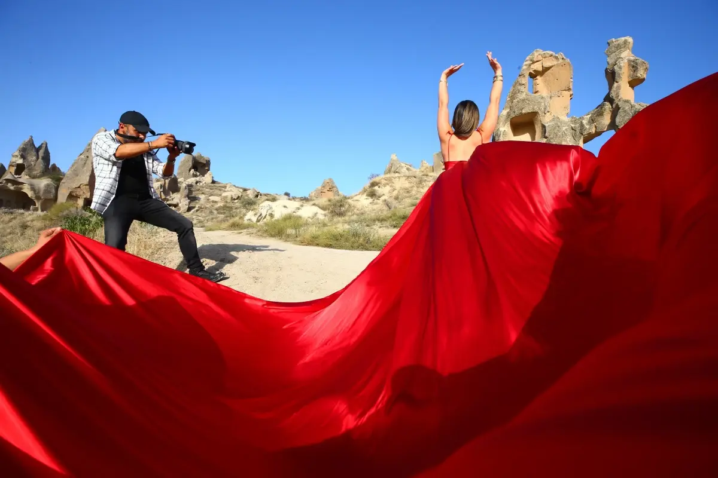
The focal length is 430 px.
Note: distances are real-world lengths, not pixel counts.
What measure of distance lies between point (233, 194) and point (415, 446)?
27.0m

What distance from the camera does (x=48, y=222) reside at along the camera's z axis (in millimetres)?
14031

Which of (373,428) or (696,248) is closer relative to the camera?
(696,248)

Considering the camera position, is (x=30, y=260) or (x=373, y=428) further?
(x=30, y=260)

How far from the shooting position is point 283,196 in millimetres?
36562

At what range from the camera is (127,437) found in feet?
3.67

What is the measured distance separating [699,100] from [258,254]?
19.4 ft

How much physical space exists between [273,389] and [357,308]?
2.07 ft

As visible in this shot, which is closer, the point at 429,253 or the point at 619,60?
the point at 429,253

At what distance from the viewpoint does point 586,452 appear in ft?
1.99

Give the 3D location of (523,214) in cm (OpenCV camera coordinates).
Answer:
(74, -11, 194)

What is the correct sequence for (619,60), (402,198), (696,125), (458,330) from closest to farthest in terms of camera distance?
(696,125)
(458,330)
(619,60)
(402,198)

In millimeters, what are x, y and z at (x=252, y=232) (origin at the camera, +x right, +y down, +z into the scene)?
(-3104, -201, 12672)

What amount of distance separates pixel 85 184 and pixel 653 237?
23.8 meters

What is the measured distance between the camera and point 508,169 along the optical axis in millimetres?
2123

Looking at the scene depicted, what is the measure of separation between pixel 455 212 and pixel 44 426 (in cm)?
180

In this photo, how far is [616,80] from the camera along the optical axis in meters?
17.1

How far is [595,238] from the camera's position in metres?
1.60

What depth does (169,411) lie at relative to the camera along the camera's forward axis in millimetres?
1333

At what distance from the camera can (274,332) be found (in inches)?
98.5

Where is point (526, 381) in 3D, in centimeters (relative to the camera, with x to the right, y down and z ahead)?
(50, 43, 130)

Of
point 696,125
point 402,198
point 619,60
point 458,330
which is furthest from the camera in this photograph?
point 402,198

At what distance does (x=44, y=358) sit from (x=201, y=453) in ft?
1.62
